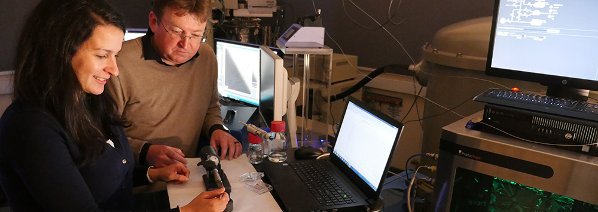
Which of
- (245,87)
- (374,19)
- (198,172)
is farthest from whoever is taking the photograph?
(374,19)

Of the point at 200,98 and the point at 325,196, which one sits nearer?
the point at 325,196

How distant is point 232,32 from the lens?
2.83 meters

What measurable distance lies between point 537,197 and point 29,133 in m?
1.23

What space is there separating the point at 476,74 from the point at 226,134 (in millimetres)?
957

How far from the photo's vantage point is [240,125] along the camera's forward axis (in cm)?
219

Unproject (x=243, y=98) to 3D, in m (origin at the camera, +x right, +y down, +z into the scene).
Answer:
(-0.30, -0.04, 2.36)

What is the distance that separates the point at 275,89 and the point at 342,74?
1468 mm

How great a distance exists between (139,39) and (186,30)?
0.81ft

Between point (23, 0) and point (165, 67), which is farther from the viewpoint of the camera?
point (23, 0)

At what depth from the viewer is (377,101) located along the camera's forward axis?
3.16 m

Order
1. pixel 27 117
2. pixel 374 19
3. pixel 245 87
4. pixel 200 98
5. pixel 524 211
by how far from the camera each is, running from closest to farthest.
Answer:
1. pixel 27 117
2. pixel 524 211
3. pixel 200 98
4. pixel 245 87
5. pixel 374 19

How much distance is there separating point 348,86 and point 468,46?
4.21ft

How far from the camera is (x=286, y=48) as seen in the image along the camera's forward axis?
1.62 meters

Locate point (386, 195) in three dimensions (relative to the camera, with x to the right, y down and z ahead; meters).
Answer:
(0.31, 0.32, 1.55)

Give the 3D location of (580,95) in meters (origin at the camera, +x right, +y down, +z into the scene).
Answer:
(0.77, -0.03, 1.20)

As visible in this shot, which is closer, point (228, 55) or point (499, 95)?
point (499, 95)

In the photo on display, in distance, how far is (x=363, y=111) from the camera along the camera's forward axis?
1305mm

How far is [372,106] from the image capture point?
3.21 meters

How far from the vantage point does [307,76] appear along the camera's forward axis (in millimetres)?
1675

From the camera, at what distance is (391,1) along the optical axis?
115 inches

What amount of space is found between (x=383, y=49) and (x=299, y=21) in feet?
4.56

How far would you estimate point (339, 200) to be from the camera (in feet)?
3.87
